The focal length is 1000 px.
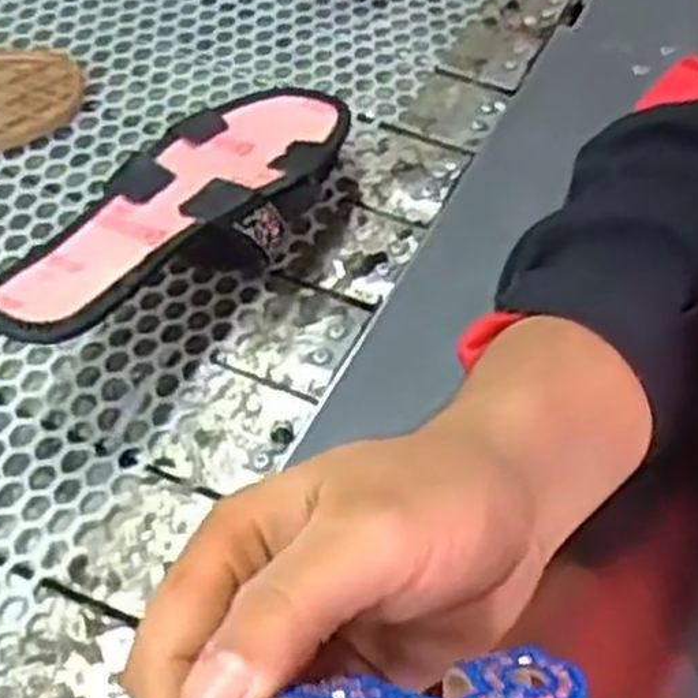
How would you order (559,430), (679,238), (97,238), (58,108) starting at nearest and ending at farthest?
(559,430) → (679,238) → (97,238) → (58,108)

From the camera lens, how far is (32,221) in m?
0.548

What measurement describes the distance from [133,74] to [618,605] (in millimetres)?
418

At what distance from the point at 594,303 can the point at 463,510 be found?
0.416 feet

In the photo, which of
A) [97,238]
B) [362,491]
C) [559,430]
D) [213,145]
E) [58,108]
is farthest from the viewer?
[58,108]

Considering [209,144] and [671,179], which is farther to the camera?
[209,144]

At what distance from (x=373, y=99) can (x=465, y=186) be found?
11.3 cm

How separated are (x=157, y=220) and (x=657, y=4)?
36.7 cm

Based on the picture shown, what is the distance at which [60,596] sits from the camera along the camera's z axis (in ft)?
1.355

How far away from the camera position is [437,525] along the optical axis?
0.854 ft

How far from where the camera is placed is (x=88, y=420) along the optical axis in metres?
0.471

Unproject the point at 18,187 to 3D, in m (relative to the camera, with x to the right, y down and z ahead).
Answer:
(-0.182, -0.089, 0.562)

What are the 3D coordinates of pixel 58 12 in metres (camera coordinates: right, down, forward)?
(-0.185, -0.214, 0.653)

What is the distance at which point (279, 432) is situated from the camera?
461mm

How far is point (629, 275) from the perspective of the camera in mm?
364

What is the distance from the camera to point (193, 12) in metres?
0.651

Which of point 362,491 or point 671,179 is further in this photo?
point 671,179

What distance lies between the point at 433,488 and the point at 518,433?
0.048 meters

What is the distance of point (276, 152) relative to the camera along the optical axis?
1.717 feet

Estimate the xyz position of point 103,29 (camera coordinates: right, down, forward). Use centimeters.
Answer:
(-15.5, -20.1, 64.5)

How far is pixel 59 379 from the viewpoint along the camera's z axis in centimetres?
48.4

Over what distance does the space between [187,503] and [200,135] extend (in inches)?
7.96

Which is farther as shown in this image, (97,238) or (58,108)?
(58,108)
